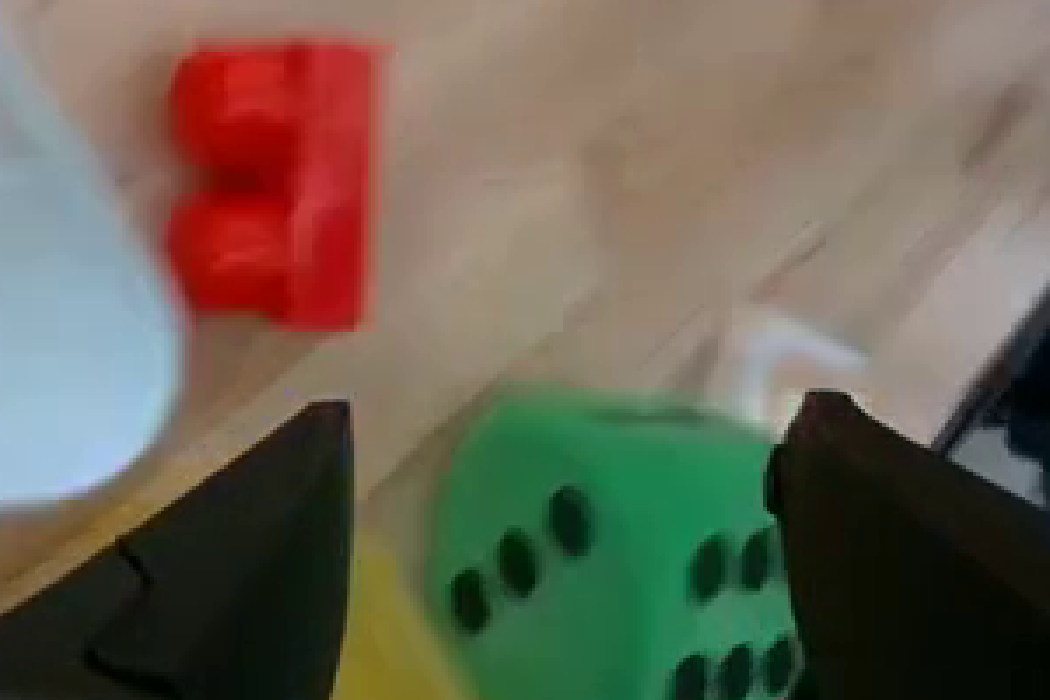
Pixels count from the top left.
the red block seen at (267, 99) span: 5.6 cm.
